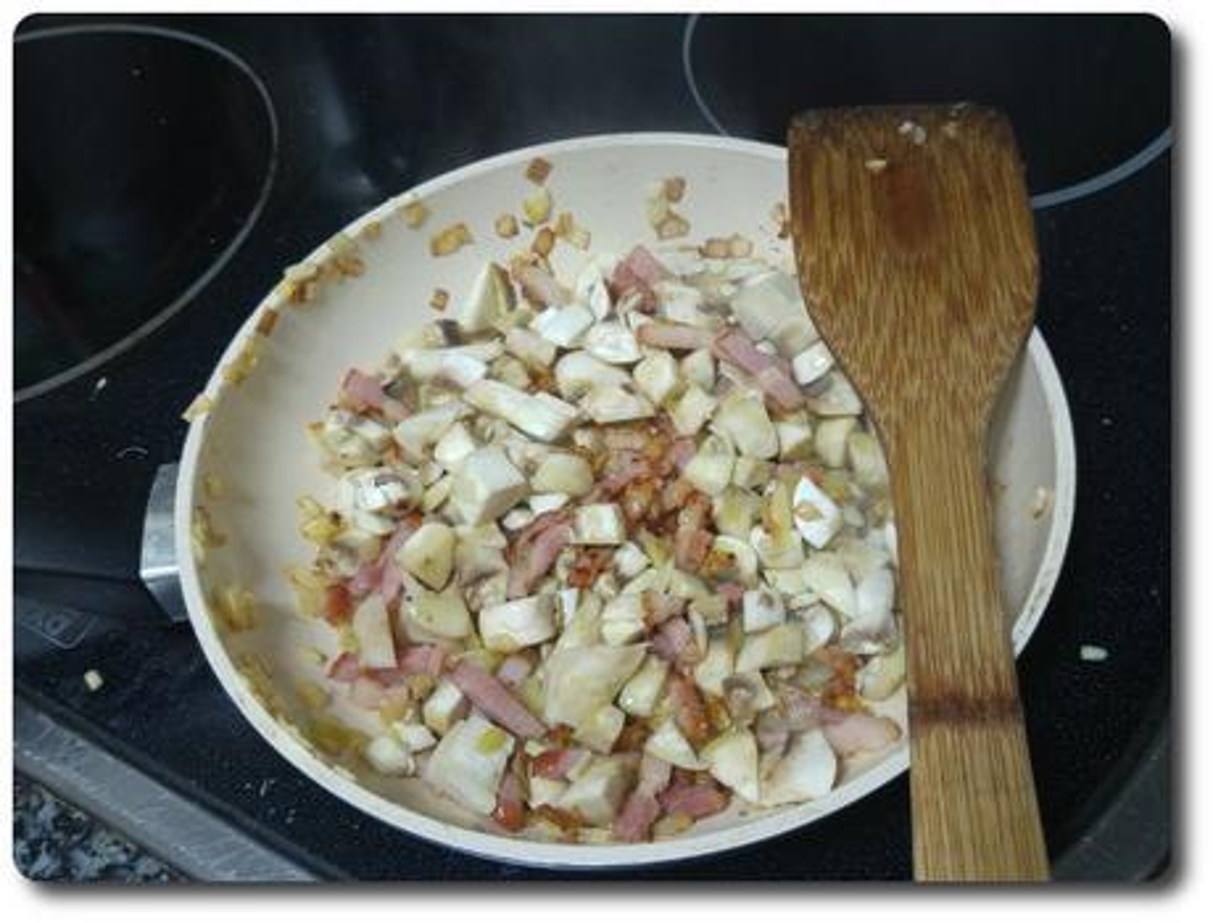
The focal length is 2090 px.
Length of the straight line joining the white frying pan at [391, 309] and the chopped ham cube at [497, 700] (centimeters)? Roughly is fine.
Approximately 14cm.
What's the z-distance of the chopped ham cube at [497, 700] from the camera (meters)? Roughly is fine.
Approximately 0.55m.
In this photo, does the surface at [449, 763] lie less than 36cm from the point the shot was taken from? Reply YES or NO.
NO.
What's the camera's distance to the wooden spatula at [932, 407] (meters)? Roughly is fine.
Approximately 0.53m.
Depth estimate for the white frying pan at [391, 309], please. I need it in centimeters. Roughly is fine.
Approximately 63cm.
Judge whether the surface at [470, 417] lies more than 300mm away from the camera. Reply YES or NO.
YES.
